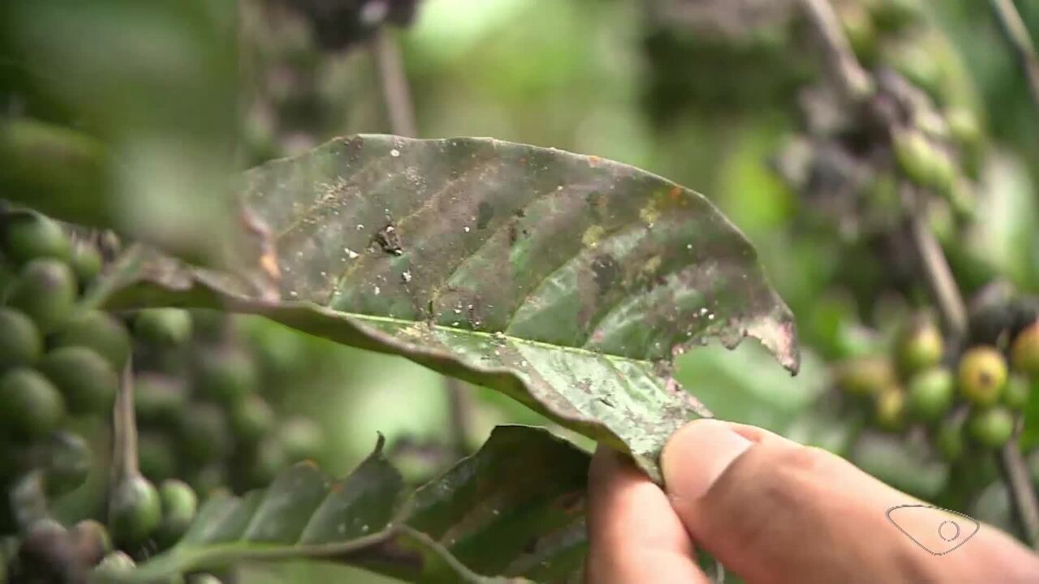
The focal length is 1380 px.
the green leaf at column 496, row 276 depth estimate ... 26.0 cm.
